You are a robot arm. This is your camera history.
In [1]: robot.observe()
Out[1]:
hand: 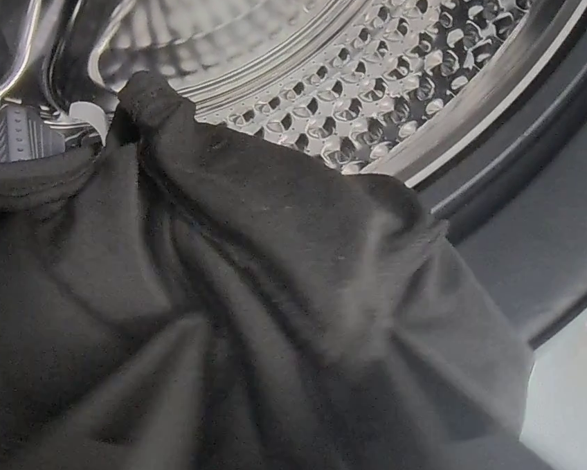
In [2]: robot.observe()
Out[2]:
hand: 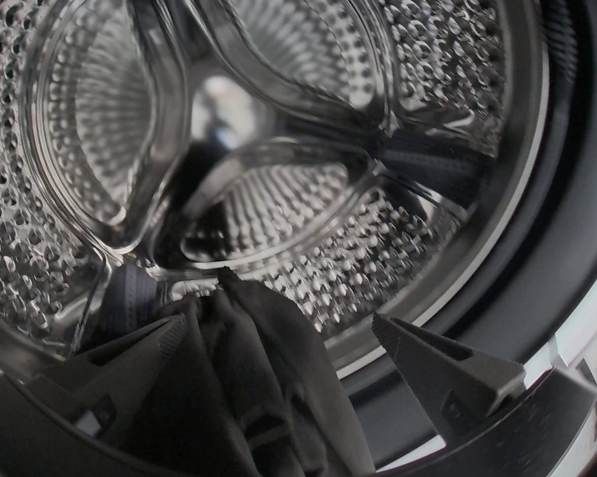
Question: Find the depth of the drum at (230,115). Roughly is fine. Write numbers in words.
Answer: seventeen centimetres

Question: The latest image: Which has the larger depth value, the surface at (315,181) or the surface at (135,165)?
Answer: the surface at (315,181)

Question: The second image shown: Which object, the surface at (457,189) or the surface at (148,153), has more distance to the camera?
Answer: the surface at (457,189)

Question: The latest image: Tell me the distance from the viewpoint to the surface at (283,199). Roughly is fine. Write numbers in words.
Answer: twenty-nine centimetres

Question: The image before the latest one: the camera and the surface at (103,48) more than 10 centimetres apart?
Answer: yep

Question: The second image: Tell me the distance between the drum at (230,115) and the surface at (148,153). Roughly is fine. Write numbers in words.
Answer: ten centimetres

